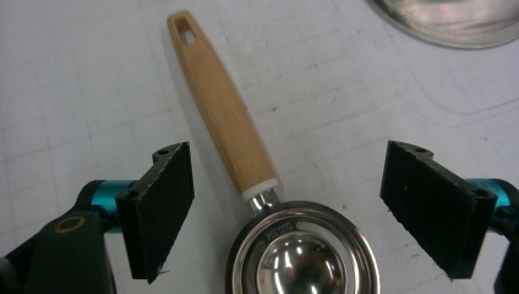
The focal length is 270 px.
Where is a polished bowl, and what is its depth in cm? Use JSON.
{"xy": [458, 23], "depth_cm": 17.6}
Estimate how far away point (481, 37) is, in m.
0.174
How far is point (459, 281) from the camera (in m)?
0.141
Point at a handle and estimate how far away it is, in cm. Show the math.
Pixel: (220, 105)
Endpoints: (199, 112), (237, 94)
Size in the image = √((237 − 199)² + (112 − 94)²) = 42 px
Real size ≈ 2.3 cm
Depth = focal length × real size / size in the image = 270 × 2.3 / 42 = 14.8 cm
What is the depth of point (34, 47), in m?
0.167
